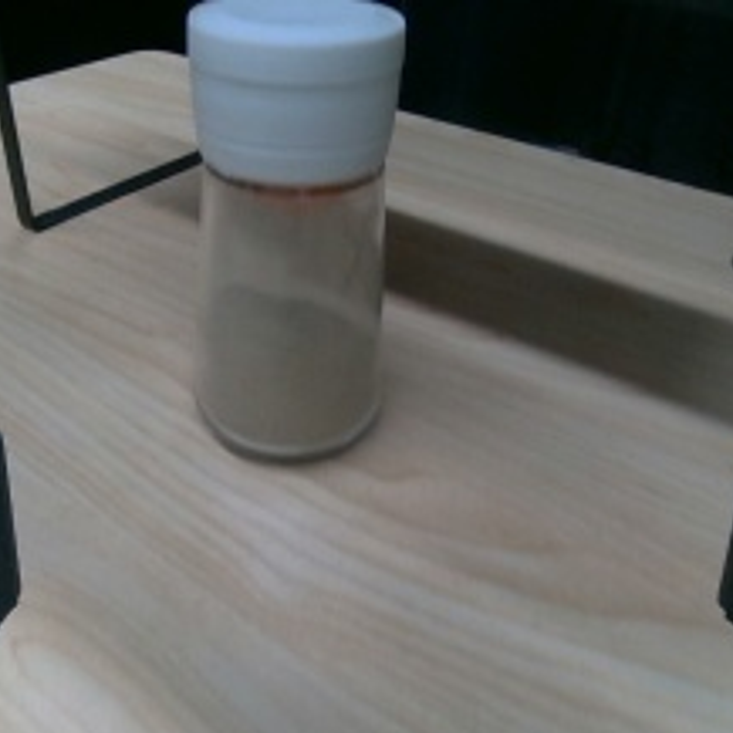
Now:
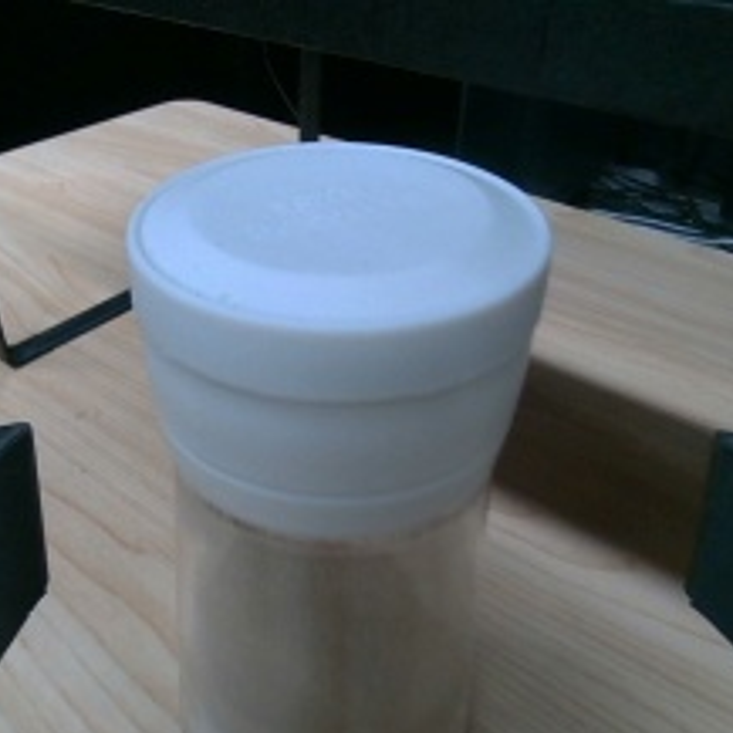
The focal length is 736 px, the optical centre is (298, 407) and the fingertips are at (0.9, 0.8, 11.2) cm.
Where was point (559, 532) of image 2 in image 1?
[453, 321]
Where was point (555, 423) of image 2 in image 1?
[458, 265]
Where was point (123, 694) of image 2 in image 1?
[150, 405]
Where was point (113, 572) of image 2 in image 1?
[133, 345]
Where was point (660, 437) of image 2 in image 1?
[526, 270]
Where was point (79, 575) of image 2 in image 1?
[108, 347]
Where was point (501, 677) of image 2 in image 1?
[406, 392]
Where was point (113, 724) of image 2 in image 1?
[144, 419]
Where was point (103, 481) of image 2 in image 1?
[117, 296]
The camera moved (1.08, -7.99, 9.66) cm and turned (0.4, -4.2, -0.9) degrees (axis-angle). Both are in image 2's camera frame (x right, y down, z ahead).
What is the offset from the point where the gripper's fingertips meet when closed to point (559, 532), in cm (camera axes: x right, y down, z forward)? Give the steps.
In image 1: (453, 321)
Lens distortion: small
Corrected for the turn = (453, 321) rotated by (-0.4, 4.2, 0.9) degrees = (512, 328)
Disparity in y = 328 - 532 = -204 px
Pixels from centre = 328 - 407 = -79 px
Depth = (focal length * move down - pixels from centre * move ahead) / disparity = (736 * (-7.99) - (-79) * 9.66) / (-204) = (-5880.64 - (-763.14)) / (-204) = -5117.5 / (-204) = 25.1 cm
Right of the camera = (x - centre x) * depth / focal length = (559 - 298) * 25.1 / 736 = 8.9 cm
Down from the camera = (y - centre y) * depth / focal length = (532 - 407) * 25.1 / 736 = 4.3 cm
From the fingertips = (right, down, depth) - fingertips = (8.9, 4.3, 25.1) - (0.9, 0.8, 11.2) = (8.0, 3.5, 13.9) cm
If I closed now, would that point be between the fingertips? no
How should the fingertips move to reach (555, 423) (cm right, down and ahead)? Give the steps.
In image 1: (458, 265)
Lens distortion: small
Corrected for the turn = (458, 265) rotated by (-0.4, 4.2, 0.9) degrees = (517, 271)
Disparity in y = 271 - 423 = -152 px
Pixels from centre = 271 - 407 = -136 px
Depth = (focal length * move down - pixels from centre * move ahead) / disparity = (736 * (-7.99) - (-136) * 9.66) / (-152) = (-5880.64 - (-1313.76)) / (-152) = -4566.88 / (-152) = 30.0 cm
Right of the camera = (x - centre x) * depth / focal length = (555 - 298) * 30.0 / 736 = 10.5 cm
Down from the camera = (y - centre y) * depth / focal length = (423 - 407) * 30.0 / 736 = 0.7 cm
From the fingertips = (right, down, depth) - fingertips = (10.5, 0.7, 30.0) - (0.9, 0.8, 11.2) = (9.6, -0.1, 18.8) cm
If I closed now, would that point be between the fingertips? no
